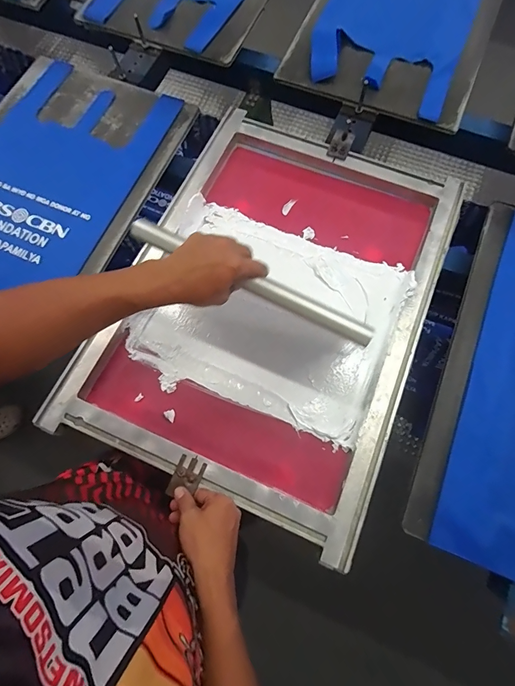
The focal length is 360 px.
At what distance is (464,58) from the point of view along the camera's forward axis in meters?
0.737

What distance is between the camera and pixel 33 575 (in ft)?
0.734

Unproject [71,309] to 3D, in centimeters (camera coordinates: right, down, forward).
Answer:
(-18.6, -3.5, 36.1)

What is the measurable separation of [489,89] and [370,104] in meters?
1.555

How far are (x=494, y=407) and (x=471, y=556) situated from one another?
234 millimetres

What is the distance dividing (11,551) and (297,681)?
159.5 centimetres

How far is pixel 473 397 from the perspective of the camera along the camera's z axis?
1.980 feet

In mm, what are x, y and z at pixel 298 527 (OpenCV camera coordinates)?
(55, 245, 480)

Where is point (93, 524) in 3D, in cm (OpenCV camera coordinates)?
(-13.9, 15.4, 31.1)

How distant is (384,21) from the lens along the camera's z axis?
758mm

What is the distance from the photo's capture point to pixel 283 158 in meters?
0.686

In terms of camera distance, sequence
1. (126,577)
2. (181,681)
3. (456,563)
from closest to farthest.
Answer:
(181,681)
(126,577)
(456,563)

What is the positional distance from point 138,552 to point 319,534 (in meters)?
0.242

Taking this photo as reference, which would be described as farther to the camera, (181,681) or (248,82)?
(248,82)

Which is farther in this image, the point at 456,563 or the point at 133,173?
the point at 456,563

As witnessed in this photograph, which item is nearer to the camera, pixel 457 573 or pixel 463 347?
pixel 463 347

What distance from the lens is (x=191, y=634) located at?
326 millimetres

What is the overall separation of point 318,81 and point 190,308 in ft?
1.885

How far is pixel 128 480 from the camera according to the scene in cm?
56.1

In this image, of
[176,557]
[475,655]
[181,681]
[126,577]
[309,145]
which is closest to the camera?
[181,681]

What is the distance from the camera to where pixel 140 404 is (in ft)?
1.835

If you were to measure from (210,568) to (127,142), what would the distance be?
0.756 metres

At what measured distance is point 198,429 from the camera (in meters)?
0.546
